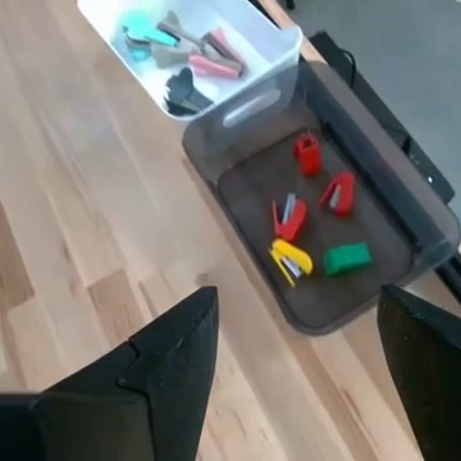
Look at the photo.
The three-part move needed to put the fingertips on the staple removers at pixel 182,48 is 0.098 m to the left, 0.083 m up and 0.378 m forward.
